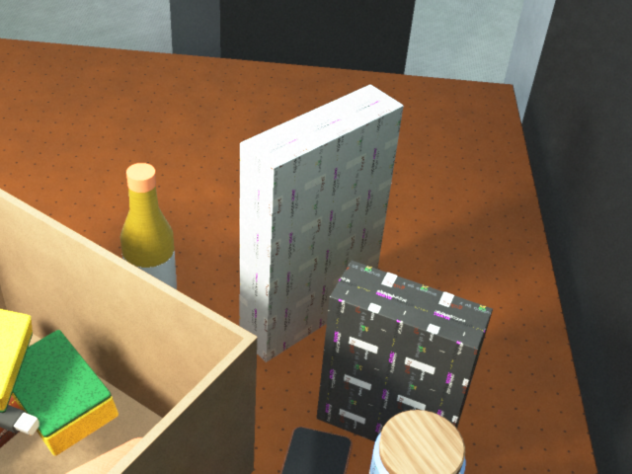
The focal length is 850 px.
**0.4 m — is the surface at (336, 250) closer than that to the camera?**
No

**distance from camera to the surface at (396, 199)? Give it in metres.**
1.279

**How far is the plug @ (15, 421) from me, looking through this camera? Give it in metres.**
0.808

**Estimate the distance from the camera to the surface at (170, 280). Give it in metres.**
1.013

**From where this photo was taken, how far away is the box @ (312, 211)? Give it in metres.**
0.921

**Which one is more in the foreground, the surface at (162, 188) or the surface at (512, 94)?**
surface at (162, 188)

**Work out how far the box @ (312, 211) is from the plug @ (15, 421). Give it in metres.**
0.363

